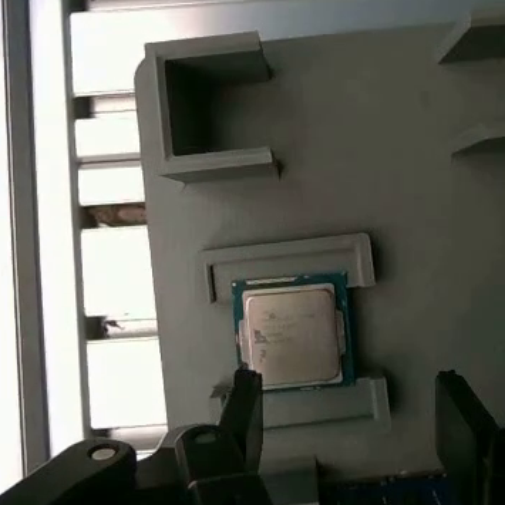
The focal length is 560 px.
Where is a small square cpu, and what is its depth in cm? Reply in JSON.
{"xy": [293, 340], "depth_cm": 18.1}
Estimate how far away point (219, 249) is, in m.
0.18
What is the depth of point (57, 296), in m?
0.20
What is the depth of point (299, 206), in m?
0.20
